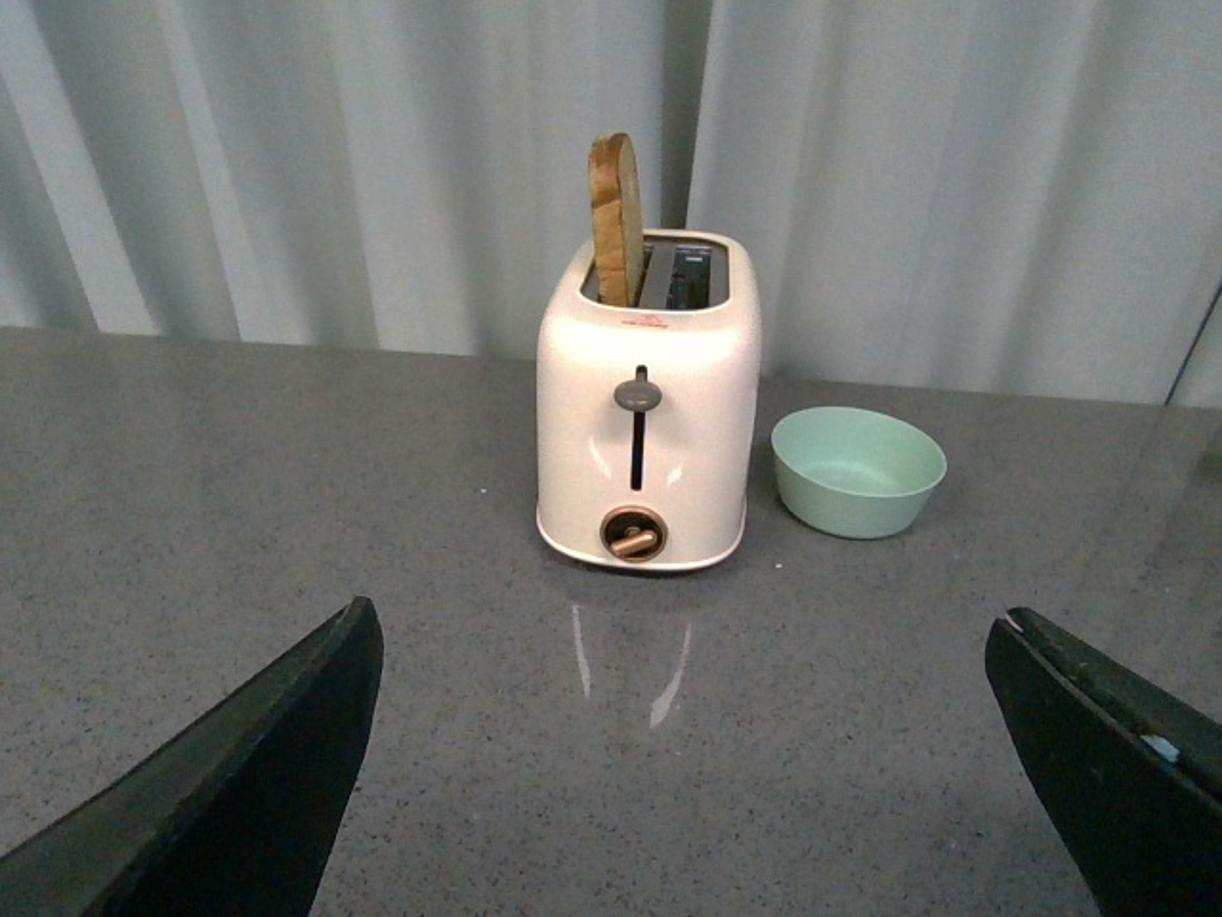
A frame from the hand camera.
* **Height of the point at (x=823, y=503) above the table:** 3 cm.
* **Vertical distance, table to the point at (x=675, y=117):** 23 cm.
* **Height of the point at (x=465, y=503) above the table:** 0 cm.
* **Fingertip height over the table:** 23 cm.
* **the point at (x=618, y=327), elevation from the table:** 16 cm.
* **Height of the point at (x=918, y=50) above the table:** 29 cm.
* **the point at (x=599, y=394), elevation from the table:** 13 cm.
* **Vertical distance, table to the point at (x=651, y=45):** 28 cm.
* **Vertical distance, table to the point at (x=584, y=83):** 26 cm.
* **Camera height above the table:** 30 cm.
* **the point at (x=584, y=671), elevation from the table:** 0 cm.
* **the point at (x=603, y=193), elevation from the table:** 22 cm.
